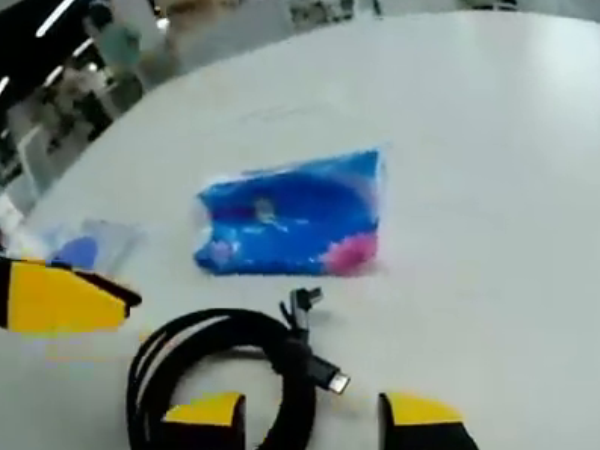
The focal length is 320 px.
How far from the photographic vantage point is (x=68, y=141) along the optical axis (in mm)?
3556

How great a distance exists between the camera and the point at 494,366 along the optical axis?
0.114 meters

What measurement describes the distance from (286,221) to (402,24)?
2.187ft

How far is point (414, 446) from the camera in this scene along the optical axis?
0.063m

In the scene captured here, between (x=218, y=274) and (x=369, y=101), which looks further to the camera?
(x=369, y=101)

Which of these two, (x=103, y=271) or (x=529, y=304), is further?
(x=103, y=271)

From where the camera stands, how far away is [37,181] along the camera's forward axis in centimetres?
114.5

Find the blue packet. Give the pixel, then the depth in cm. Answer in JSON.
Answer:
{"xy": [293, 215], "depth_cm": 21.3}

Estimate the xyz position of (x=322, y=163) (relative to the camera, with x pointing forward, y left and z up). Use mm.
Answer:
(222, -16, 43)

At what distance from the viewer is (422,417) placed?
0.076m

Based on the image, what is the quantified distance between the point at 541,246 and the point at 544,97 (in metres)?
0.227

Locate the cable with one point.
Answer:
(227, 325)

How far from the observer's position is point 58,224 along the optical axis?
42.7 centimetres

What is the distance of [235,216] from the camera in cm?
22.6

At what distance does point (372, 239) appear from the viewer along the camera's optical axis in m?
0.174

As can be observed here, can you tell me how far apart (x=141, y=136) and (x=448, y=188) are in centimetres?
57.8

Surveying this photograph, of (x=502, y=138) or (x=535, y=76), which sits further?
(x=535, y=76)

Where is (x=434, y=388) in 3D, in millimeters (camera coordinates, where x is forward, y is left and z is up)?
(117, -59, -71)

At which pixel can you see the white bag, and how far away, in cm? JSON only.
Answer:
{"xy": [91, 248], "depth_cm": 28.9}

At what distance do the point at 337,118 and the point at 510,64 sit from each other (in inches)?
10.74
